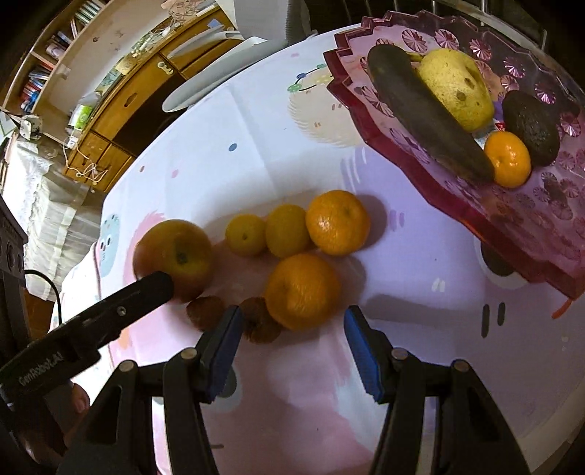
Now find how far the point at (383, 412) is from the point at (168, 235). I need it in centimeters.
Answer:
19.7cm.
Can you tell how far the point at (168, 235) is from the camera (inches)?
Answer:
5.7in.
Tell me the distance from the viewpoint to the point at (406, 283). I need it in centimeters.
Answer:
13.0cm.
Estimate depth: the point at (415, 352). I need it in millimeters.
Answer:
118mm.
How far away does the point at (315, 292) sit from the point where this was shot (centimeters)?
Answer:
11.7cm.
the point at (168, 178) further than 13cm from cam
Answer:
Yes.
